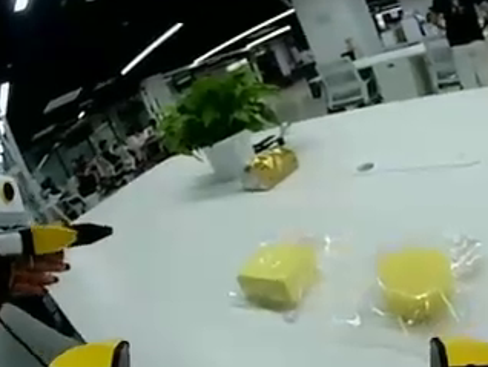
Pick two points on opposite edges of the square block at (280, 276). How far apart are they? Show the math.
Actual size ≈ 10.5 cm
Edges: (238, 276), (318, 276)
Size in the image = 318 - 238 = 80 px
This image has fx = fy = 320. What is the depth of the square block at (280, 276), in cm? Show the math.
Depth = focal length * actual size / size in the image = 320 * 10.5 / 80 = 42.0 cm
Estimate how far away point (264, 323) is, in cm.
38.3
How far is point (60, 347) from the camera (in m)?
0.39
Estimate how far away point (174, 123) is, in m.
0.94
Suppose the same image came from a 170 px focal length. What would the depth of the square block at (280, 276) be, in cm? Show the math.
Depth = focal length * actual size / size in the image = 170 * 10.5 / 80 = 22.3 cm
